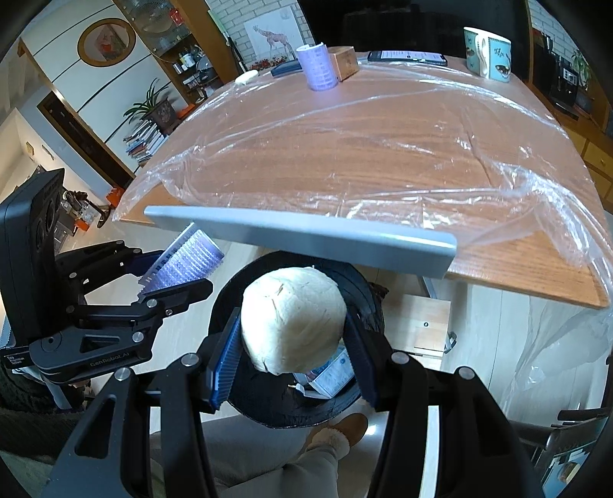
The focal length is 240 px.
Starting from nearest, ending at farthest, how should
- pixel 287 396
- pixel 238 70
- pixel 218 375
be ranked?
pixel 218 375 < pixel 287 396 < pixel 238 70

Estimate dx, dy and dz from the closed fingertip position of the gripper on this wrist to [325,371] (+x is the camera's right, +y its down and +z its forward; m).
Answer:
(0.044, 0.130, 0.188)

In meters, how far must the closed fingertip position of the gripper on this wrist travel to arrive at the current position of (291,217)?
0.064

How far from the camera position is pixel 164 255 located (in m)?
0.156

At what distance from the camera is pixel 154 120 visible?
4.164 ft

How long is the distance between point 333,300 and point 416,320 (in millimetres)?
410

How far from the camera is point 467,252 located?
0.384 feet

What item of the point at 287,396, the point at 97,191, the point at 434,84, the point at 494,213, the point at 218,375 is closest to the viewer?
the point at 218,375

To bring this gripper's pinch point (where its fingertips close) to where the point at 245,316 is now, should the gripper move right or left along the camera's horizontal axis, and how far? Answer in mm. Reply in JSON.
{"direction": "left", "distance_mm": 25}

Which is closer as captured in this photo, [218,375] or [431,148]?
[218,375]

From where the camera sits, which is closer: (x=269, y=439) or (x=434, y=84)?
(x=434, y=84)

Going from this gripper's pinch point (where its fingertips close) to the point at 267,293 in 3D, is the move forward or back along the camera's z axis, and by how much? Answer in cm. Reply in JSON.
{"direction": "back", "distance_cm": 1.9}

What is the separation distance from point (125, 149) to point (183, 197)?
172.9cm

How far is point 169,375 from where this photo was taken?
0.206 ft

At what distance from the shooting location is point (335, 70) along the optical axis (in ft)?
0.818

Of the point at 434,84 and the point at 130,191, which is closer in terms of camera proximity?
the point at 434,84

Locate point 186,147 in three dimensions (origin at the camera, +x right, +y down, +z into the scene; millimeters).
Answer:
(-178, -180, 325)

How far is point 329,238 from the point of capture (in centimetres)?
13.7

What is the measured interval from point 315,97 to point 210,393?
329 millimetres

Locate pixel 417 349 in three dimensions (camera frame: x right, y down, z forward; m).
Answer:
(0.245, 0.182, 0.402)

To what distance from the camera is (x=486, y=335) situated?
2.157 ft

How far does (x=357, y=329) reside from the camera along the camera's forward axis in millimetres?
93

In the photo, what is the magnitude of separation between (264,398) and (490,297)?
94.1 cm

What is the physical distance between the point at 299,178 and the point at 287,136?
0.250ft

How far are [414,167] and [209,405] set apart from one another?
19.0 centimetres

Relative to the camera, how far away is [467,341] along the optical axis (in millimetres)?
684

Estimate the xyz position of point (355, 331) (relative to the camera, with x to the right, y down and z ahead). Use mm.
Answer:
(25, 31, 93)
